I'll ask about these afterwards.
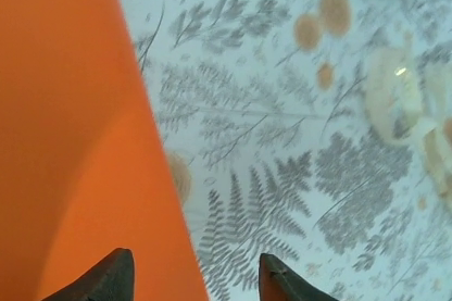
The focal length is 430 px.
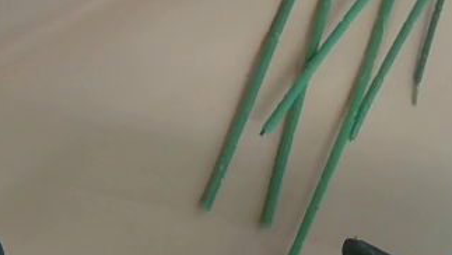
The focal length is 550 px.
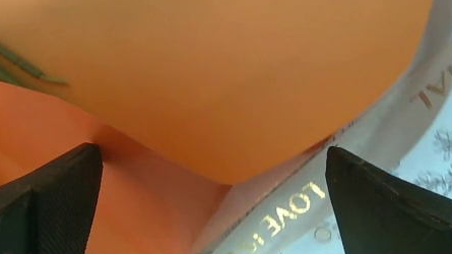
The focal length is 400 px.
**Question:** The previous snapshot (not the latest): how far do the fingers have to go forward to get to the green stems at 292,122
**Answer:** 12.6 cm

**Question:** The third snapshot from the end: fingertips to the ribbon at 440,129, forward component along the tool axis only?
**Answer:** 27.7 cm

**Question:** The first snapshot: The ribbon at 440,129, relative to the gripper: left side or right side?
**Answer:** right

